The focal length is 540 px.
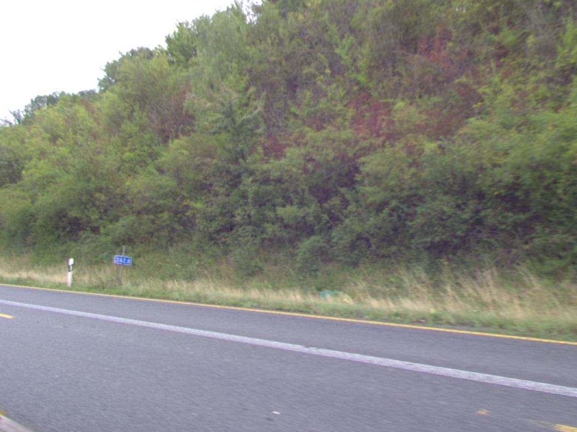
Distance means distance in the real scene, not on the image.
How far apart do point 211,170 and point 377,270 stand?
8845 millimetres

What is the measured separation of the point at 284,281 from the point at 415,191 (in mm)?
4693

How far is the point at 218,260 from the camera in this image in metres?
18.5

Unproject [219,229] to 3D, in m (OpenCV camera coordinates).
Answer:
(-2.39, 0.45, 19.07)

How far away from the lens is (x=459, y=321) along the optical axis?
9.48m

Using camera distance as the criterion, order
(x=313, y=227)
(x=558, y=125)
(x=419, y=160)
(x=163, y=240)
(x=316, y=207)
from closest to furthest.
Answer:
(x=558, y=125) < (x=419, y=160) < (x=316, y=207) < (x=313, y=227) < (x=163, y=240)

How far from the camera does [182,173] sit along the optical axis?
68.8 ft

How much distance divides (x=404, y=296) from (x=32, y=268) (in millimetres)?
21362

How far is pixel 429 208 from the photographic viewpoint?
13086 mm

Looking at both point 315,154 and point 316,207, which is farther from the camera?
point 315,154

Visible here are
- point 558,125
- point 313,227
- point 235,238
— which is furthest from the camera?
point 235,238

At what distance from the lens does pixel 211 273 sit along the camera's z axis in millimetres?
18285

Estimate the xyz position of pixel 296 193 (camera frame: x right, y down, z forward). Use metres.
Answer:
(0.26, -0.67, 17.06)

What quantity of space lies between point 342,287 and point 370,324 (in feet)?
14.8

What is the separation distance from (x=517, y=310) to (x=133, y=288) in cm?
1209

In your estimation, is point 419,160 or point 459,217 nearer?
point 459,217

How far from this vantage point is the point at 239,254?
56.8 feet

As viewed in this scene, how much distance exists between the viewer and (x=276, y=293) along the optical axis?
586 inches

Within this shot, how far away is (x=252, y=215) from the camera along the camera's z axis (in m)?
17.5

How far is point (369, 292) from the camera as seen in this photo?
41.5 feet

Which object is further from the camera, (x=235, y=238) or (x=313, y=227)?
(x=235, y=238)

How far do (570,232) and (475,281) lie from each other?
224 cm

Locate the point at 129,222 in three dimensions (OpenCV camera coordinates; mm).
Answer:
(-6594, 256, 22902)
